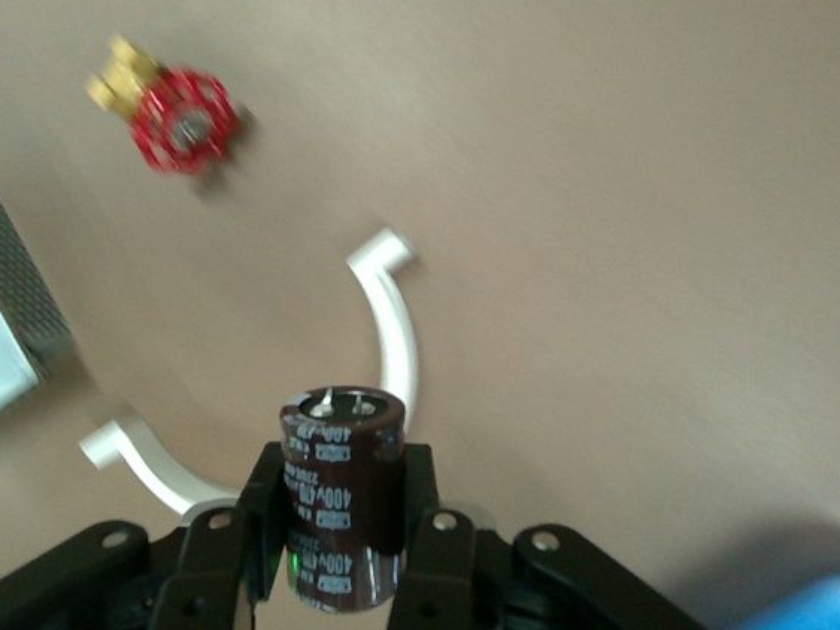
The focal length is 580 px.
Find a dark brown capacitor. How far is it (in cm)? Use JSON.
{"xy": [342, 444], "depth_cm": 12.7}
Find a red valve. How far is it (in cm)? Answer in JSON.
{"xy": [187, 121], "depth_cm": 26.6}
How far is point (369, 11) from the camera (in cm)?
28.0
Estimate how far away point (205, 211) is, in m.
0.302
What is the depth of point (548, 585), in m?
0.100
